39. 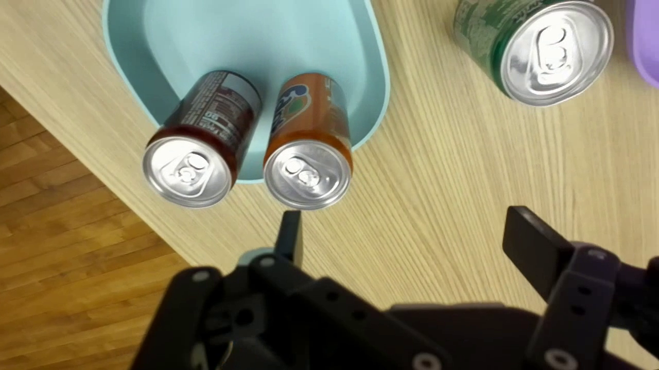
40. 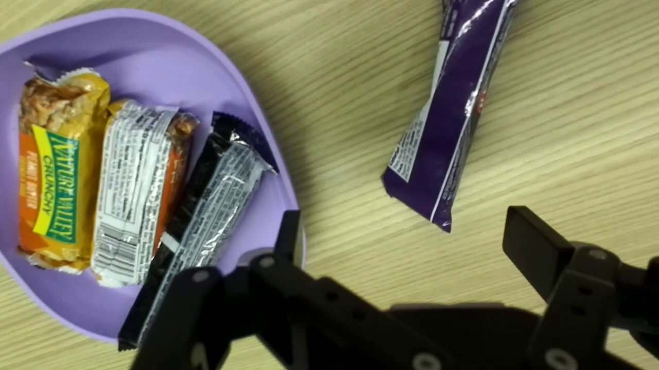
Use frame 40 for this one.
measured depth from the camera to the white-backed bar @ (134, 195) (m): 0.207
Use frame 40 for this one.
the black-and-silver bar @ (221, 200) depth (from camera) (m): 0.211
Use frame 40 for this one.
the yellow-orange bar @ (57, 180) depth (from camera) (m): 0.208
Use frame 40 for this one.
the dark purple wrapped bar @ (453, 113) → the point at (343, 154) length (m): 0.067
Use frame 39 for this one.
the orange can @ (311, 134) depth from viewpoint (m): 0.219
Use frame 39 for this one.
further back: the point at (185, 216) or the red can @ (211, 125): point at (185, 216)
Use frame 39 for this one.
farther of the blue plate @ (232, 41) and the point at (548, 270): blue plate @ (232, 41)
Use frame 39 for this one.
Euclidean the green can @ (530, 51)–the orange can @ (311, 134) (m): 0.122
